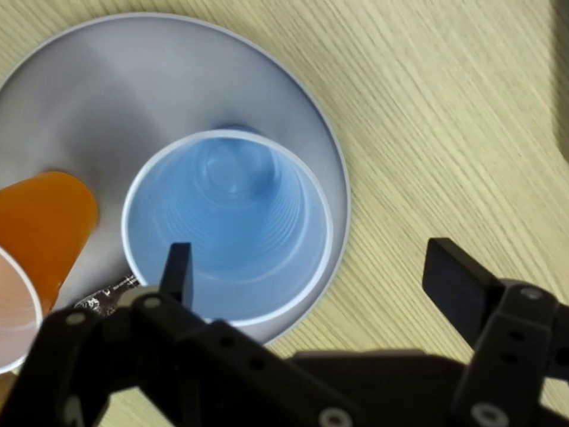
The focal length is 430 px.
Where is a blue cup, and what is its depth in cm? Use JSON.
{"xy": [227, 196], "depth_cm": 30.7}
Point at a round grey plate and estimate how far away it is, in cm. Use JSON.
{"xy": [143, 79], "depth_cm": 28.1}
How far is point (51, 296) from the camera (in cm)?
23.0
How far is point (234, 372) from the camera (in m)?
0.08
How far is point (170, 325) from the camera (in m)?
0.10
